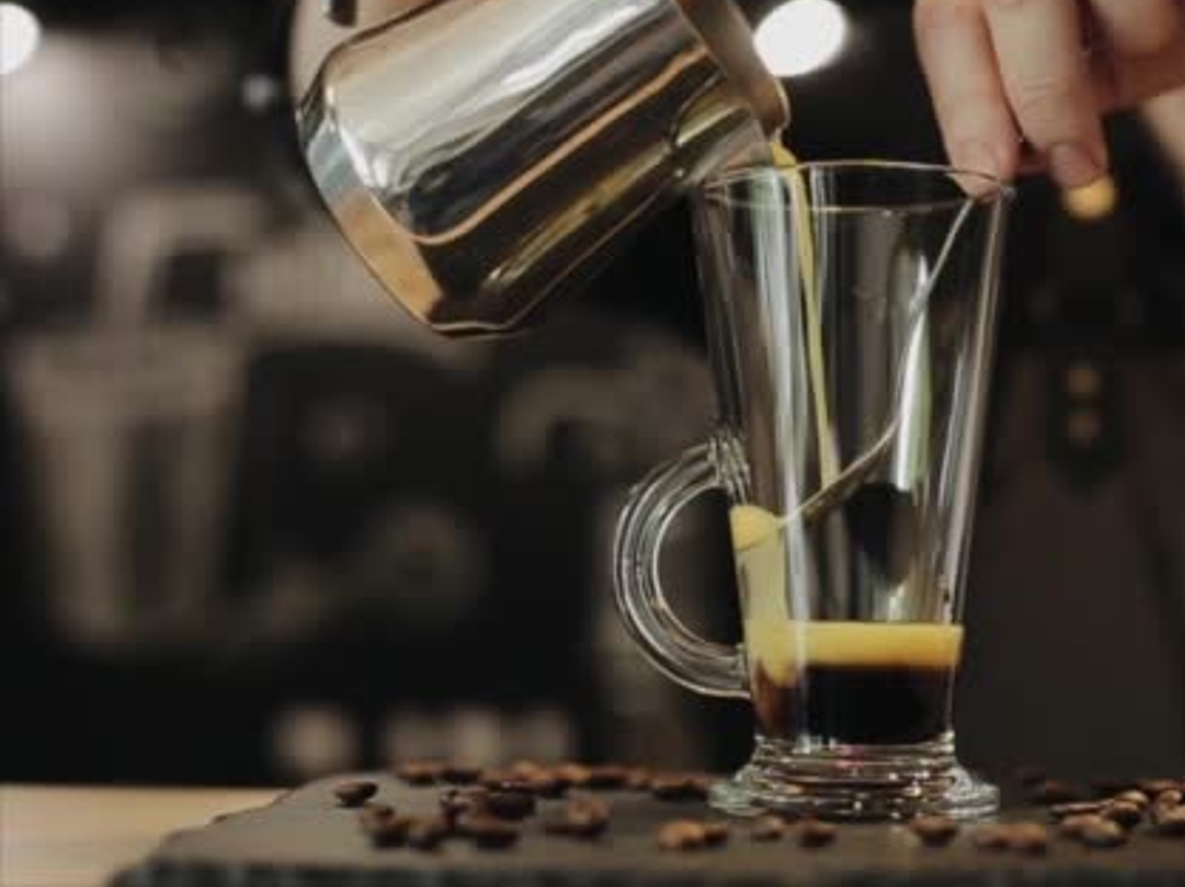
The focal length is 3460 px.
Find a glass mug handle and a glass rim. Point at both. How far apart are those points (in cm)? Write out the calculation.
Glass mug handle: pixel (649, 592), depth ≈ 82.6 cm
Glass rim: pixel (831, 208), depth ≈ 79.4 cm
Gap across the image ≈ 10.0 cm
Depth gap = 82.6 - 79.4 = 3.2 cm
Distance = √(gap across the image² + depth gap²) = √(10.0² + 3.2²) = 10.5 cm
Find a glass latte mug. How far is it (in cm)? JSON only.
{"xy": [836, 476], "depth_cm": 79.5}
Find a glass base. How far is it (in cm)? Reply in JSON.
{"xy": [856, 783], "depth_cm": 78.9}
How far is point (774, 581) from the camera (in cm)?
79.8
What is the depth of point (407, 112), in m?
0.837
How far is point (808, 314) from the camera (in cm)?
79.4
